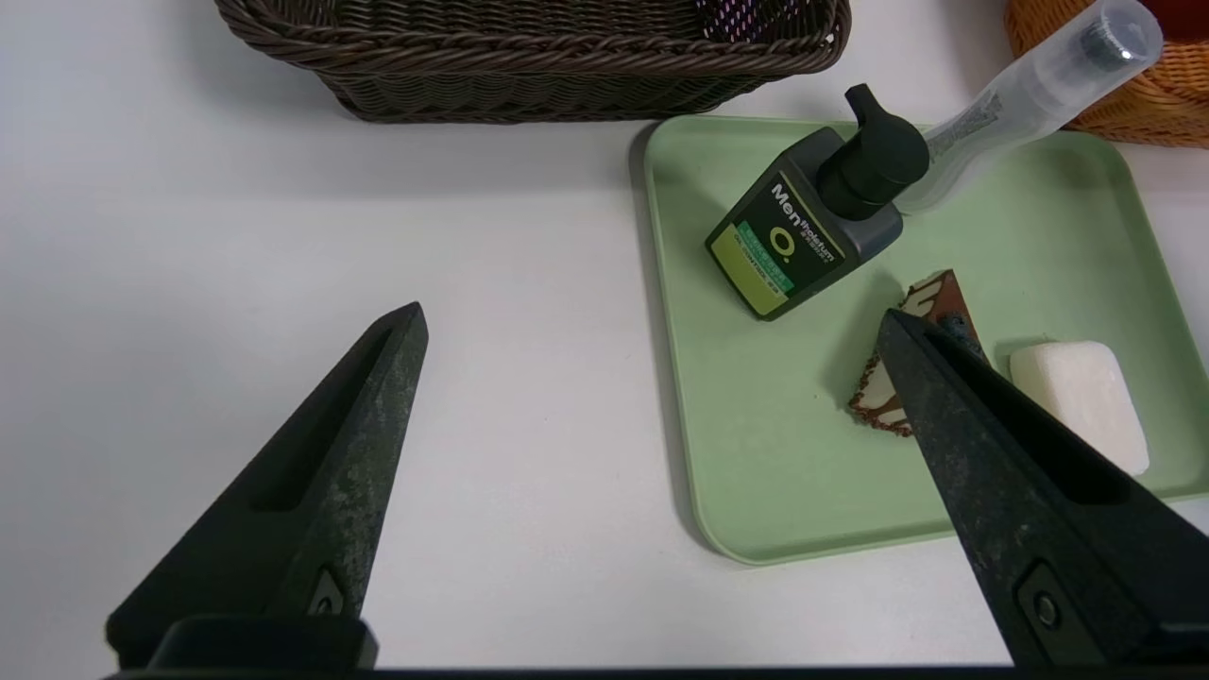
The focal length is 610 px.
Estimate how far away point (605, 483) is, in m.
0.318
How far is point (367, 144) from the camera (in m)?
0.344
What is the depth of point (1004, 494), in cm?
8.2
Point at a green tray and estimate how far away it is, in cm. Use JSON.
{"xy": [794, 490], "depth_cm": 33.8}
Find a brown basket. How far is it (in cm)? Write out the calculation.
Location: (530, 57)
Endpoints: (285, 62), (835, 62)
Apparent size = 835 - 285 = 550 px
Real size ~ 25.6 cm
Depth = focal length * real size / apparent size = 610 * 25.6 / 550 = 28.4 cm
